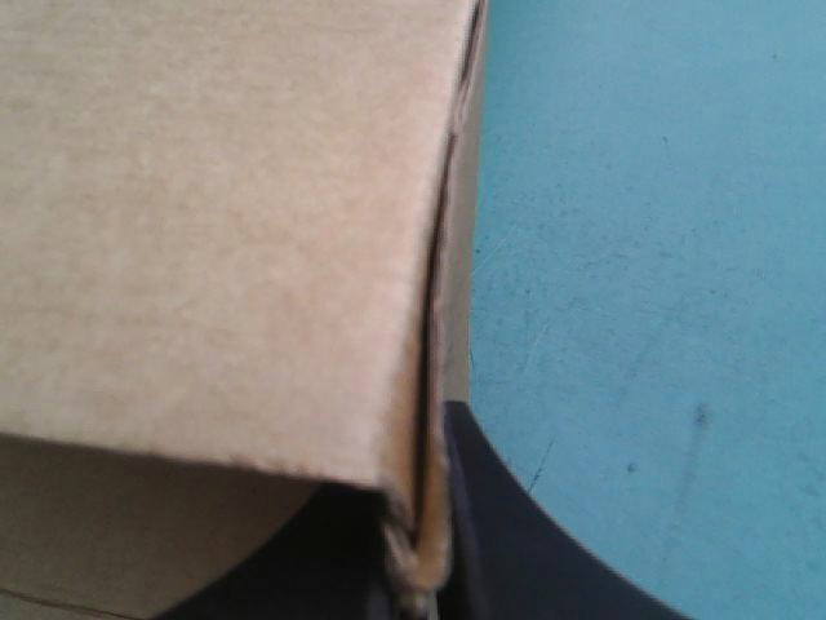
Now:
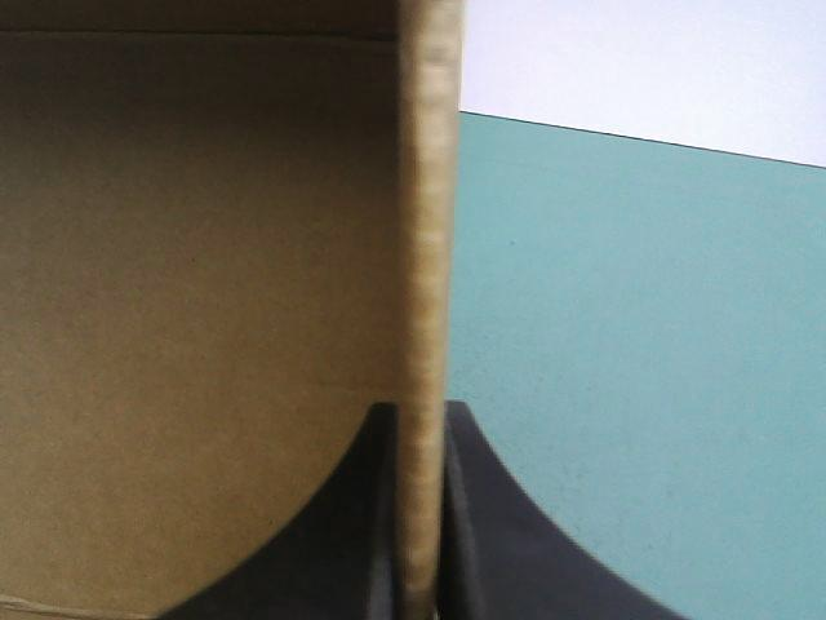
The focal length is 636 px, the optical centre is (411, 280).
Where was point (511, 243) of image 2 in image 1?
[774, 54]
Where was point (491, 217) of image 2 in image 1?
[737, 19]
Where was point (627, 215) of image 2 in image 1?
out of view
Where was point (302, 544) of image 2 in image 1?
on the gripper
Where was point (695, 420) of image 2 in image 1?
out of view
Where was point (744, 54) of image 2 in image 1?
out of view
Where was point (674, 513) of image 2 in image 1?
out of view
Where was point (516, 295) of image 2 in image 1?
[791, 125]
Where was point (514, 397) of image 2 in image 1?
[803, 273]
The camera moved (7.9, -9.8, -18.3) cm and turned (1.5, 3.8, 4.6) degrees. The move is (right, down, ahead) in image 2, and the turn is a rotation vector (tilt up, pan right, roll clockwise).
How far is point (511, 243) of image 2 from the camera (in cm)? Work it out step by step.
In image 1: (774, 54)
Lens distortion: small
Corrected for the turn = (774, 54) rotated by (-1.5, -3.8, -4.6) degrees = (700, 54)
Shift in x = 700 − 511 = 189 px
Pixels from centre = 700 − 411 = 289 px
Depth = (focal length × move right − pixels from centre × move ahead) ÷ shift = (636 × 7.9 − 289 × (-18.3)) ÷ 189 = (5024.4 − (-5288.7)) ÷ 189 = 10313.1 ÷ 189 = 54.6 cm
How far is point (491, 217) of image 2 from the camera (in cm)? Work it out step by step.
In image 1: (737, 19)
Lens distortion: small
Corrected for the turn = (737, 19) rotated by (-1.5, -3.8, -4.6) degrees = (662, 23)
Shift in y = 23 − 217 = -194 px
Pixels from centre = 23 − 280 = -257 px
Depth = (focal length × move down − pixels from centre × move ahead) ÷ shift = (636 × (-9.8) − (-257) × (-18.3)) ÷ (-194) = (-6232.8 − 4703.1) ÷ (-194) = -10935.9 ÷ (-194) = 56.4 cm
